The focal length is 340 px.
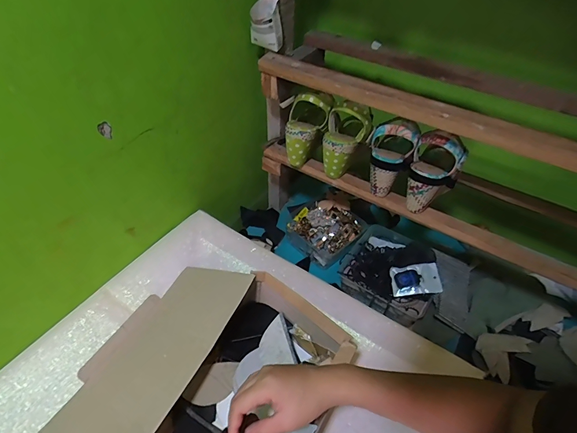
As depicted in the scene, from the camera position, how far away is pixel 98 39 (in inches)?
17.36

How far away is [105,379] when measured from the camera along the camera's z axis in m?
0.511

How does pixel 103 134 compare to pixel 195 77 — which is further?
pixel 195 77

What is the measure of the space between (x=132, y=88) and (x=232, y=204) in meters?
0.422

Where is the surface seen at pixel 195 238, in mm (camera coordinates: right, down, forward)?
(-192, 46, 708)

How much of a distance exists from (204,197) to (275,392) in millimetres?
525

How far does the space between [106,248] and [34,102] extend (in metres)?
0.273

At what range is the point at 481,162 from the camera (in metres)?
0.819

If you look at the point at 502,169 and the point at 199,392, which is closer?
the point at 199,392

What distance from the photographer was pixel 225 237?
710 millimetres

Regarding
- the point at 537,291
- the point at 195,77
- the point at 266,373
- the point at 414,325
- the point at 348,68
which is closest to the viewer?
the point at 266,373

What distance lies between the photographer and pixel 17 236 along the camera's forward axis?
0.468 m

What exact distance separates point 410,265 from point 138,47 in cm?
64.5

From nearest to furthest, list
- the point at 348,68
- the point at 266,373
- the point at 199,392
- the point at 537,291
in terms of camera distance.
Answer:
the point at 266,373
the point at 199,392
the point at 537,291
the point at 348,68

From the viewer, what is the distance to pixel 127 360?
0.527 metres

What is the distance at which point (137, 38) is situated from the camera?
19.15 inches

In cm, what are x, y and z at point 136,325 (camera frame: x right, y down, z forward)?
(-25.4, 18.1, 57.5)

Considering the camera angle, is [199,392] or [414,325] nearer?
[199,392]

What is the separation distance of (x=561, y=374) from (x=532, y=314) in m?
0.114

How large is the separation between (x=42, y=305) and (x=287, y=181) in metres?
0.623

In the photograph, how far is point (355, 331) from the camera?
58.6cm

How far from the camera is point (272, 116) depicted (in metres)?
0.781

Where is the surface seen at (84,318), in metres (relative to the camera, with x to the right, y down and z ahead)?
(-0.348, 0.174, 0.588)
